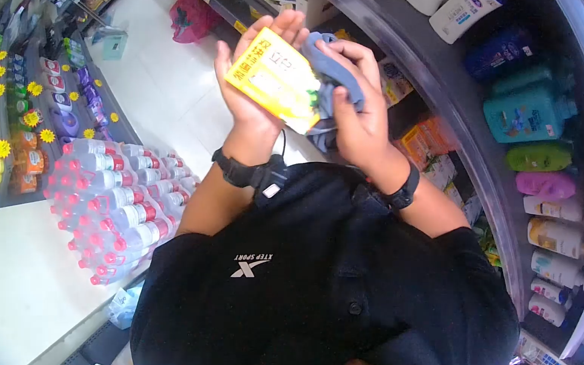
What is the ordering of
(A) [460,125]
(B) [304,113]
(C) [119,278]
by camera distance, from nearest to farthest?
(B) [304,113], (A) [460,125], (C) [119,278]

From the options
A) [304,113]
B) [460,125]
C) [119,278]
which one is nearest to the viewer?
[304,113]

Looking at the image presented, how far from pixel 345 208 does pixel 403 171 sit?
0.336 feet

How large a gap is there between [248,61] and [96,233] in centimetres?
74.7

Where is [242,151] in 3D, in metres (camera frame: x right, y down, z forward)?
(-0.064, -0.039, 0.294)

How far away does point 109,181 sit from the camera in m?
0.646

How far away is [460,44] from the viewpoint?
0.950 feet

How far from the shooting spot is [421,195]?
0.304m

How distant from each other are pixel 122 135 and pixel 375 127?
1633 millimetres

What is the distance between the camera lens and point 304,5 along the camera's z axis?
0.443 m

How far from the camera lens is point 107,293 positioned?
22.28 inches

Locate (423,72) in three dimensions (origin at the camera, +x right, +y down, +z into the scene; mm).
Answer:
(218, -178, 305)

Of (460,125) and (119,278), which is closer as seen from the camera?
(460,125)

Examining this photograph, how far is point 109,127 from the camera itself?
3.845 feet

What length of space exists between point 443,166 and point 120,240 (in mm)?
996

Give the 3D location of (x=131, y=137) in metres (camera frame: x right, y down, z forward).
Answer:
(-1.090, -0.302, 1.285)

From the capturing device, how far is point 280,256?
0.304 m

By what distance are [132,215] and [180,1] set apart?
153.2cm

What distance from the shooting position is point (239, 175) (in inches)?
12.34

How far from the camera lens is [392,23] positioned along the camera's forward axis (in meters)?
0.279

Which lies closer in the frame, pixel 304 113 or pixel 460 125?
pixel 304 113

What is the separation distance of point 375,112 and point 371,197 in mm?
144
